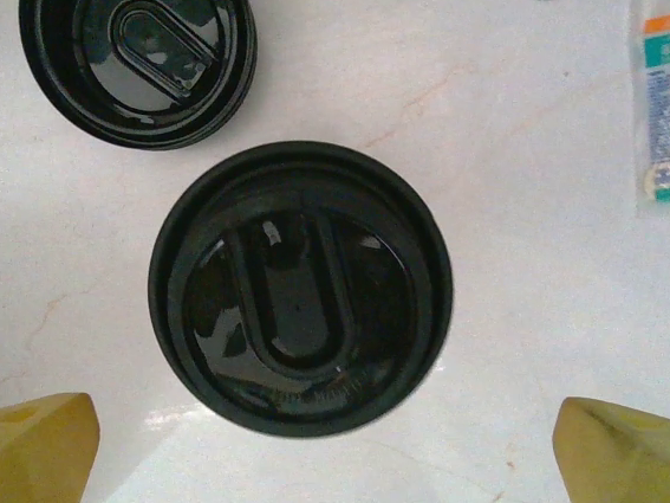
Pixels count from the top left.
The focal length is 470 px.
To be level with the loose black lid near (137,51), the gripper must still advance 14.4 cm.
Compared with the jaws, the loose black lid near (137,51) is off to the left.
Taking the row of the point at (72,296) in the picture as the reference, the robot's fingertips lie below it.
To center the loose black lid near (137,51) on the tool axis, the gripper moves 8.1 cm left and 6.0 cm up.
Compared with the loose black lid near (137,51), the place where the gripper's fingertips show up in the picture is lower.
